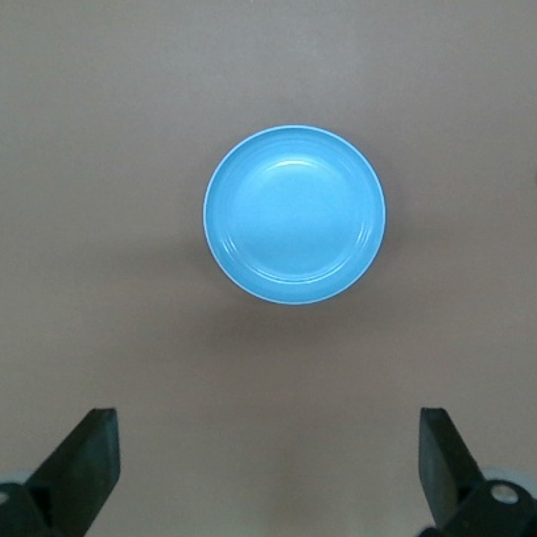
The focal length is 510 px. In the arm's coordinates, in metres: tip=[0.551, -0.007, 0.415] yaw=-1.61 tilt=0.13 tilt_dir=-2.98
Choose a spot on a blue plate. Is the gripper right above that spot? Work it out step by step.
Blue plate: pixel (294, 215)
Going straight down, the gripper lands at: (283, 204)
Error right in the image ≈ 0.013 m
Error up in the image ≈ -0.014 m
Image right, in the arm's axes = (cos(yaw), sin(yaw)) = (cos(-1.61), sin(-1.61)) = (-0.039, -0.999)
Image up, in the arm's axes = (-sin(yaw), cos(yaw)) = (0.999, -0.039)
Move = error right × image right + error up × image up = 0.013 × (-0.039, -0.999) + (-0.014) × (0.999, -0.039) = (-0.014, -0.012) m
Target = tip + move = (0.551, -0.007) + (-0.014, -0.012) = (0.537, -0.019) m
Distance to move = √((-0.014)² + (-0.012)²) = 0.018 m
Lined up (within 0.02 m)? 0.018 < 0.02, so yes
